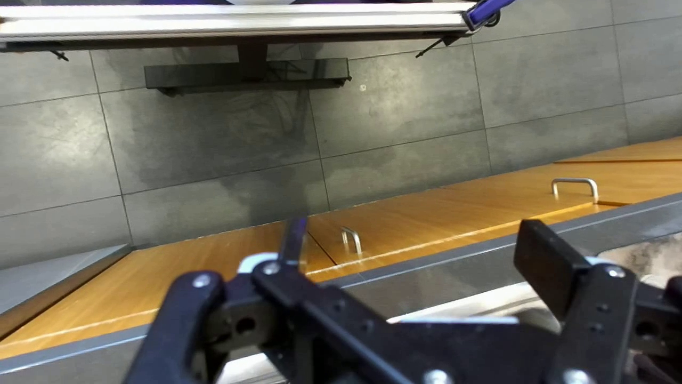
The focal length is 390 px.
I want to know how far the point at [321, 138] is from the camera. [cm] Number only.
128
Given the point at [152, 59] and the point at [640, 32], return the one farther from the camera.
point at [640, 32]
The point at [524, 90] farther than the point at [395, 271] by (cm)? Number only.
98
